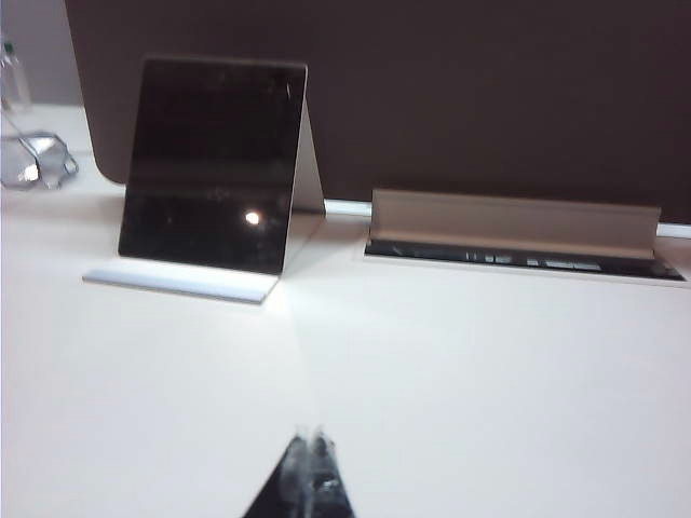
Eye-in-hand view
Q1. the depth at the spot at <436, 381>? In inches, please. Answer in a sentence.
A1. Seen from the camera, the spot at <436, 381> lies at a depth of 14.8 inches.

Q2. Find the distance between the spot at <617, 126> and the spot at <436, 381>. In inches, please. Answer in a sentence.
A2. distance from the spot at <617, 126> to the spot at <436, 381> is roughly 14.7 inches

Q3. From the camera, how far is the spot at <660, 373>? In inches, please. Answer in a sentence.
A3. By my estimate, the spot at <660, 373> is 15.0 inches from the camera.

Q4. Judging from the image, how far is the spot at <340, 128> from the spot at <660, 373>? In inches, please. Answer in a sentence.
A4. The straight-line distance between the spot at <340, 128> and the spot at <660, 373> is 16.4 inches.

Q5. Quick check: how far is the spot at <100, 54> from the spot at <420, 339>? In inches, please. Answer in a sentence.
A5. The segment joining the spot at <100, 54> and the spot at <420, 339> has a length of 20.8 inches.

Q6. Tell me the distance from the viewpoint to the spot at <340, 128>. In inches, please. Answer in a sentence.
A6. The depth of the spot at <340, 128> is 23.7 inches.

